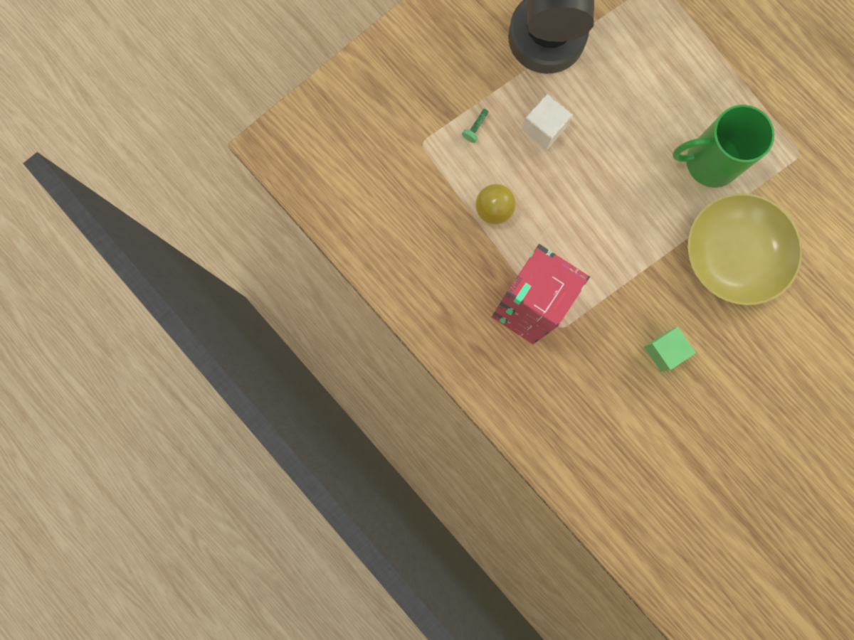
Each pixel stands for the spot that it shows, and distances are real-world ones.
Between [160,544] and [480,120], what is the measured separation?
1.22 meters

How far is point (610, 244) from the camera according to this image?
3.553 ft

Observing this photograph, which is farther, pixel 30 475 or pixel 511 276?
pixel 30 475

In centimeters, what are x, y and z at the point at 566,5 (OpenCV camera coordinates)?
(17.6, -39.7, 95.4)

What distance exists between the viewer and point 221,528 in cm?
172.1

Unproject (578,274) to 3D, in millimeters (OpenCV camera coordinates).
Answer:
(174, -53, 868)

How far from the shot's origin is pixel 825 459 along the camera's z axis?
1.04m

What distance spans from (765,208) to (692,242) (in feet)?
0.38

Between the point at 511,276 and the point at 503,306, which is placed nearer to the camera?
the point at 503,306

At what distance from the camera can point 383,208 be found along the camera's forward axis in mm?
1090

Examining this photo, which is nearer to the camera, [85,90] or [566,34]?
[566,34]

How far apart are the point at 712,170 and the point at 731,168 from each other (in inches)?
1.26

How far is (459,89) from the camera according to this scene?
1.11 meters

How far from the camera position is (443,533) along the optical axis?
1551 millimetres

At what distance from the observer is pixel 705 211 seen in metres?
1.06

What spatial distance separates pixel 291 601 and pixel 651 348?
108.0 centimetres

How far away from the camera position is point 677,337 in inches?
40.26
